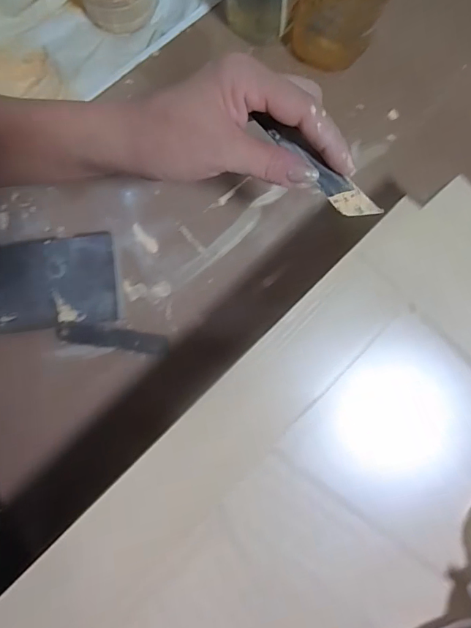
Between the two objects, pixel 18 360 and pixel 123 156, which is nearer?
pixel 123 156

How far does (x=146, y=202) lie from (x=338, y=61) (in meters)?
0.216

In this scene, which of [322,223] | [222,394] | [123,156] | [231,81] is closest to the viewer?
[231,81]

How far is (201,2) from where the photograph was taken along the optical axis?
0.367 metres

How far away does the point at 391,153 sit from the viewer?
0.369 meters

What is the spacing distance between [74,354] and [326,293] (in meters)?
0.212

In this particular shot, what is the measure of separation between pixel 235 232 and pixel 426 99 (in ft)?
0.704

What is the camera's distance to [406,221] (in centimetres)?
28.2

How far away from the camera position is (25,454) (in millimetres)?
355

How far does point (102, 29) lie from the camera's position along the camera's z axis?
1.254 feet

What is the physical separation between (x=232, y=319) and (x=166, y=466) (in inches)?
5.08

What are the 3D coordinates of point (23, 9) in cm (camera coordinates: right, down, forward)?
(-21.1, -30.1, 36.6)

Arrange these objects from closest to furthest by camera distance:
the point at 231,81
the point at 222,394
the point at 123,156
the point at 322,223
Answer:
the point at 231,81 → the point at 123,156 → the point at 222,394 → the point at 322,223

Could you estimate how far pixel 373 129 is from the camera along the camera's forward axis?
14.49 inches

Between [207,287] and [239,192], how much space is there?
8.7cm

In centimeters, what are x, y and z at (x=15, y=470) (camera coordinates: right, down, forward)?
(-16.4, 10.8, 35.2)

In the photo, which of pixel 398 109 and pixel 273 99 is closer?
pixel 273 99

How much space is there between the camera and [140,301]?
1.203 ft

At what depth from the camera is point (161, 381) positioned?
36.5cm

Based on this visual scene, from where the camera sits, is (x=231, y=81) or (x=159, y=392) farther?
(x=159, y=392)

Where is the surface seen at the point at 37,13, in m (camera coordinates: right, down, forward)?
(-0.199, -0.302, 0.372)

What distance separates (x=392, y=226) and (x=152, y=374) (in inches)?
8.48

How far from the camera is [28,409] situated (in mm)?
362
